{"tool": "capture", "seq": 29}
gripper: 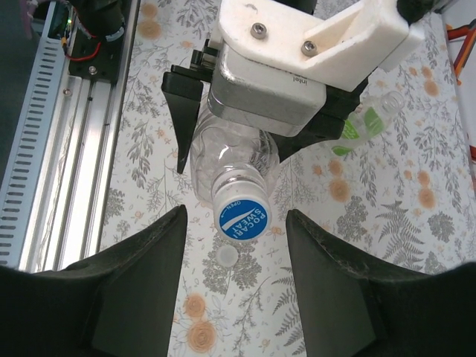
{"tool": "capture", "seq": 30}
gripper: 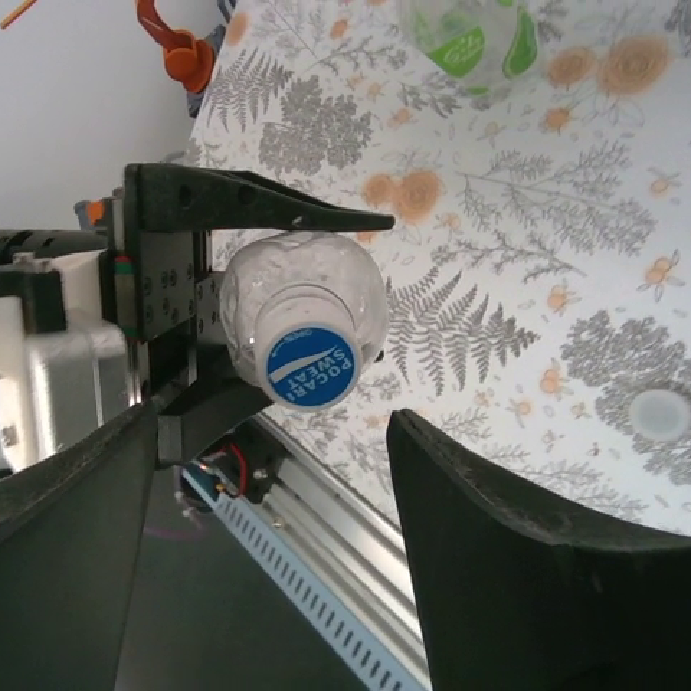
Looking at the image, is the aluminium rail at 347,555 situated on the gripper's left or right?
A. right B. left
A.
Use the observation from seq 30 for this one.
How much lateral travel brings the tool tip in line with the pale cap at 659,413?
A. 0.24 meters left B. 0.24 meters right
B.
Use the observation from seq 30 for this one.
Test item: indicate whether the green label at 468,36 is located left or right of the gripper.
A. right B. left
A.
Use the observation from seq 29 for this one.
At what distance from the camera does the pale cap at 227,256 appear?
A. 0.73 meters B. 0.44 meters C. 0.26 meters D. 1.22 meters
B.
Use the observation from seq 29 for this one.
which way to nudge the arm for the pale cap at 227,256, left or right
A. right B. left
B.
